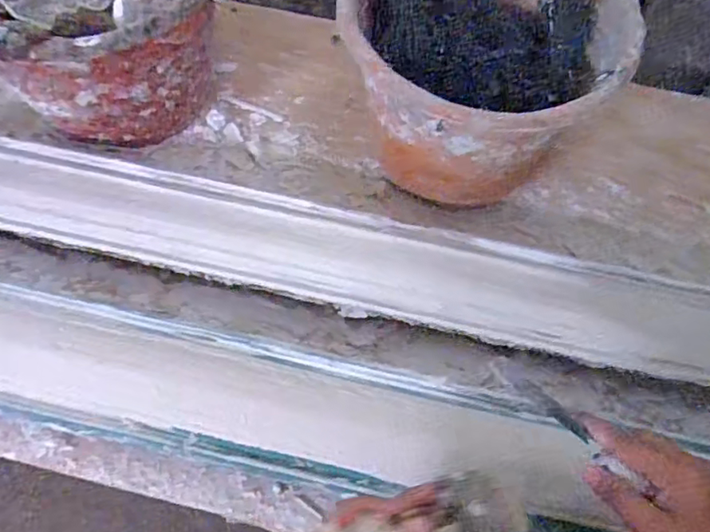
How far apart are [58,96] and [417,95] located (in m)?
0.343

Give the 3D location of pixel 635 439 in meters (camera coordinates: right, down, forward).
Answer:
(0.182, 0.112, 0.377)

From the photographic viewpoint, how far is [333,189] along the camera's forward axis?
2.156 ft

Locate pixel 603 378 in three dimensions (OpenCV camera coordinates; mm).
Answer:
(241, 109, 564)

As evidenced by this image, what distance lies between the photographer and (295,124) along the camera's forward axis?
2.272 feet

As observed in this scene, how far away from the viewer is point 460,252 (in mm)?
560

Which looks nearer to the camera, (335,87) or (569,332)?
(569,332)

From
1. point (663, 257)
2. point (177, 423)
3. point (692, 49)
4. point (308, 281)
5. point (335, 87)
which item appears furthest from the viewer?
point (692, 49)

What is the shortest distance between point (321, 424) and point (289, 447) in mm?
31

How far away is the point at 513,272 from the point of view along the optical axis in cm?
55.6

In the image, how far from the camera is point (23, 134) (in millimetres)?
670

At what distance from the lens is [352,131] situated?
0.694 metres

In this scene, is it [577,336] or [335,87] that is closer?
[577,336]

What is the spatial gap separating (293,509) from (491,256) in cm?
29.1

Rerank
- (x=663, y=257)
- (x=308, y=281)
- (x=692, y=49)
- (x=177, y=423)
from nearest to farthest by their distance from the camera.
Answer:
1. (x=177, y=423)
2. (x=308, y=281)
3. (x=663, y=257)
4. (x=692, y=49)

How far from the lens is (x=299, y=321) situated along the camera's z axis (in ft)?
1.918

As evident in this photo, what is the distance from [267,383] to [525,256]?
27.5 centimetres

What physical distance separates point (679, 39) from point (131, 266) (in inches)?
32.24

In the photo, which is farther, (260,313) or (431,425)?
(260,313)

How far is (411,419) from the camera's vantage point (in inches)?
19.56

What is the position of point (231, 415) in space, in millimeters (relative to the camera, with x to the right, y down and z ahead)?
(-103, 126, 498)

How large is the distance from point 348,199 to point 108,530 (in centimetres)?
102.8

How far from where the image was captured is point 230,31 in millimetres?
749
